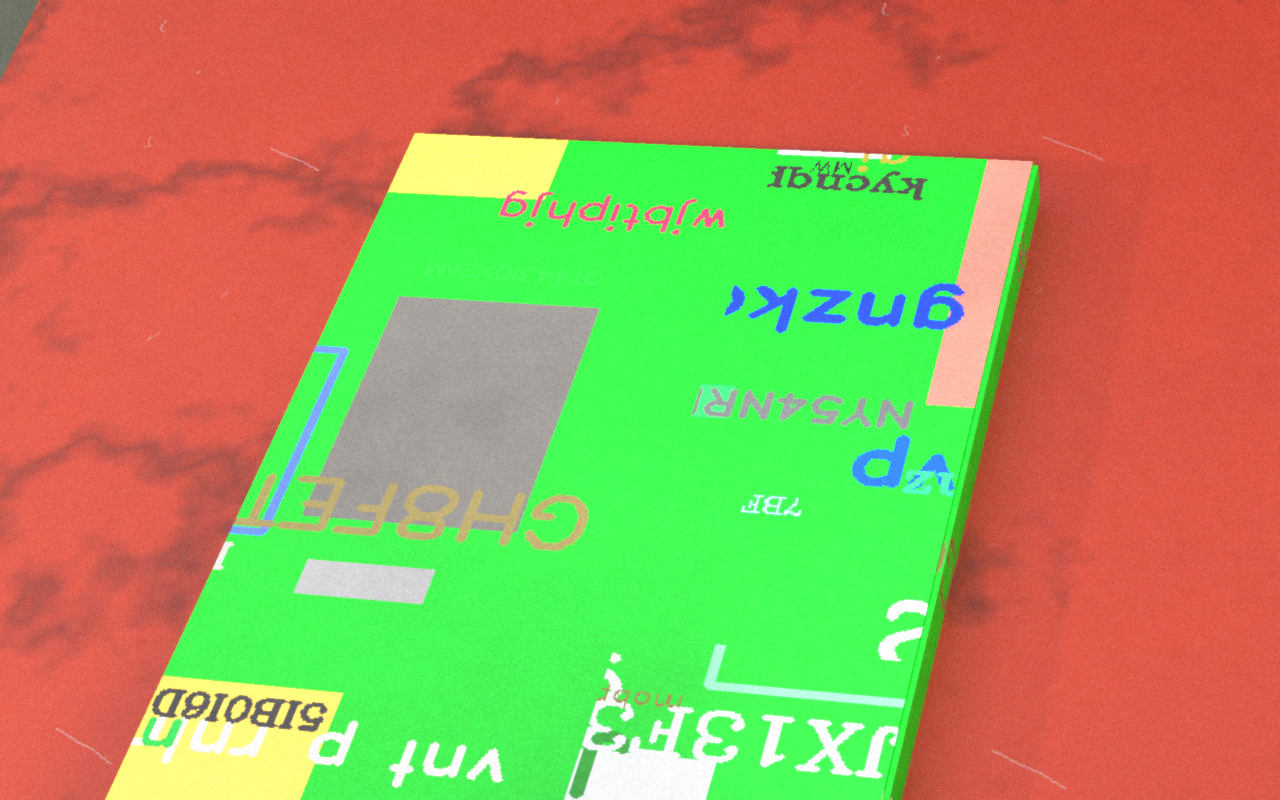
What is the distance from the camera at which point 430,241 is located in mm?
620

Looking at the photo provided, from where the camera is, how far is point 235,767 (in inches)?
20.56

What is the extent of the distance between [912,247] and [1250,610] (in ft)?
0.352

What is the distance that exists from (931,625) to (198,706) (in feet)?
0.415

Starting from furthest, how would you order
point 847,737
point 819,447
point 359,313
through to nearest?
point 359,313
point 819,447
point 847,737

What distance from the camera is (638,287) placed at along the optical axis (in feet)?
1.971

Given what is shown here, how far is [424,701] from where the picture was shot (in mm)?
528

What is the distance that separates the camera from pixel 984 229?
600mm

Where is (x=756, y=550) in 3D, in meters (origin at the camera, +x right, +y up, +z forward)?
(0.020, -0.026, 0.544)

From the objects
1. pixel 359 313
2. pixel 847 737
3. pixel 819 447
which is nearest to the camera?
pixel 847 737

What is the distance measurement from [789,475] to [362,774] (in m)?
0.096

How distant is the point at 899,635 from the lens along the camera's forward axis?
0.524m

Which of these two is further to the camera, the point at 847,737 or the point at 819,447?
the point at 819,447

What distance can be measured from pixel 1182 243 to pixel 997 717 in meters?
0.126

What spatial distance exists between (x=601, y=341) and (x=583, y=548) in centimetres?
5.5

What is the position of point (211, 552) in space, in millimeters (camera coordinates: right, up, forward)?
(-79, -28, 576)

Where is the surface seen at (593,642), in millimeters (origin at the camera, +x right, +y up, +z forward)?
(-8, -42, 533)

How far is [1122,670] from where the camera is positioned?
52.5 cm

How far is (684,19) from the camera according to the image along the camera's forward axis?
26.82 inches

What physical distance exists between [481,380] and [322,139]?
0.337ft

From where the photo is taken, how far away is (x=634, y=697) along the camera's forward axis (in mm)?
522

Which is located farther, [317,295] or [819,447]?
[317,295]
